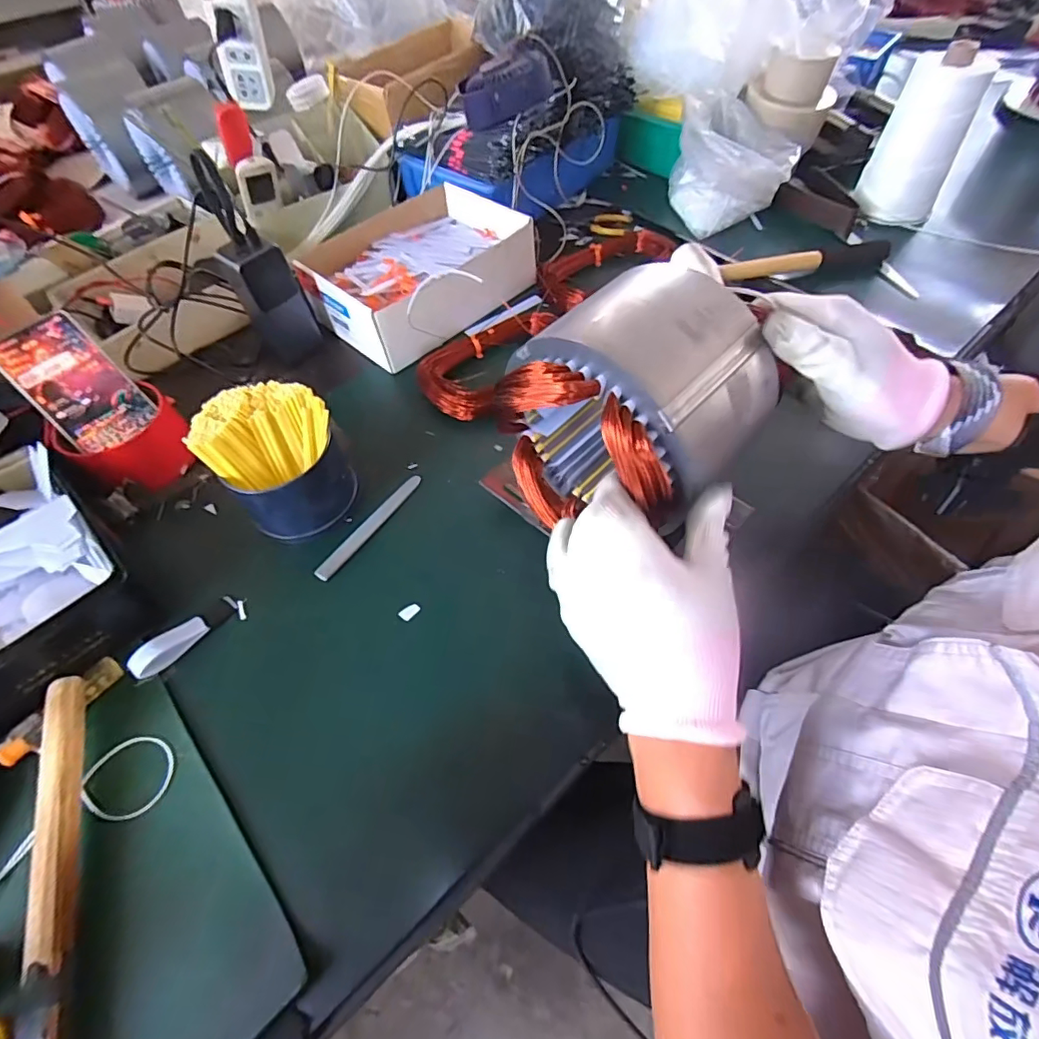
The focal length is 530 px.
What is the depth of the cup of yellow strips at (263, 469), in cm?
46.9
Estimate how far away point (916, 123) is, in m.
0.612
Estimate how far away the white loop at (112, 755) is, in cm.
36.8
